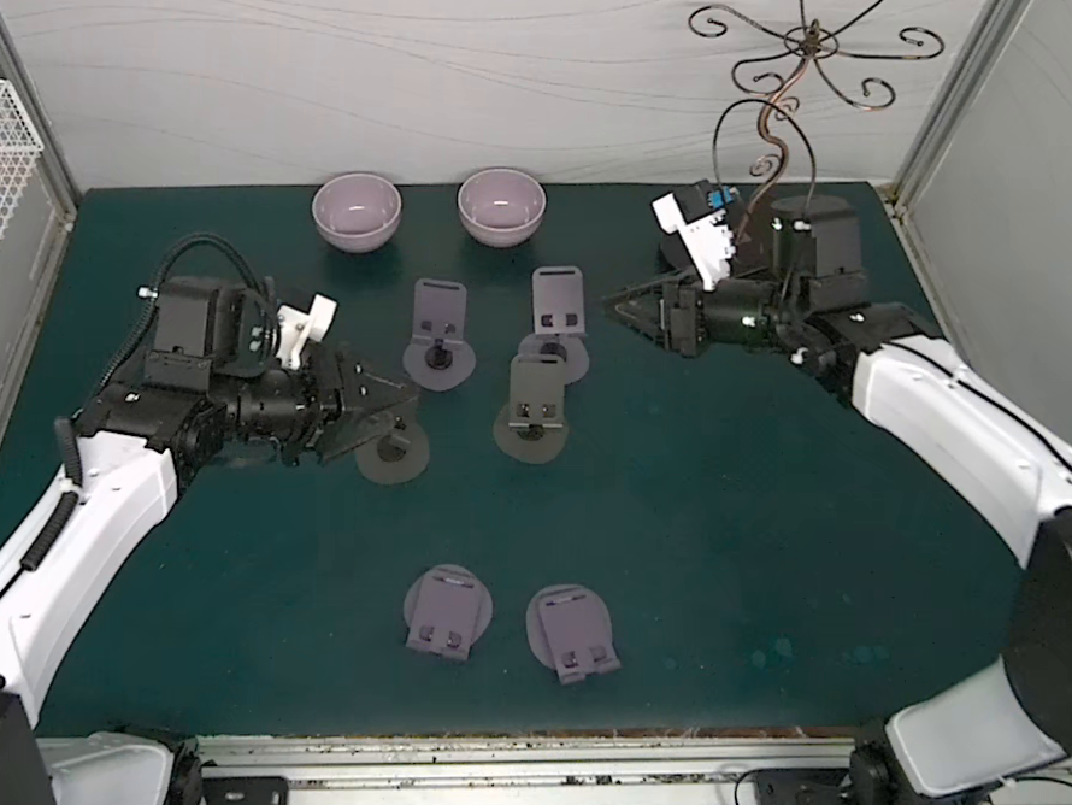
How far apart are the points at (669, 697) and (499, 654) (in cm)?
16.2
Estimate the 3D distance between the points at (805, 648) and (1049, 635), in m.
0.422
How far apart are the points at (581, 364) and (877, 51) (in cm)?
47.5
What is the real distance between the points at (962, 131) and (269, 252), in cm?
92.8
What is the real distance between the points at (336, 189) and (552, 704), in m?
0.663
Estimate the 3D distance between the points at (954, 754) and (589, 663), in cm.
31.2
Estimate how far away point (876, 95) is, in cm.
87.1
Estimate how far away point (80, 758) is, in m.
0.557
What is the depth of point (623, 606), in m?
0.875
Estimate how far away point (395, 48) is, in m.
1.112
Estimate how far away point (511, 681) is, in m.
0.829
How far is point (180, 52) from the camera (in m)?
1.093
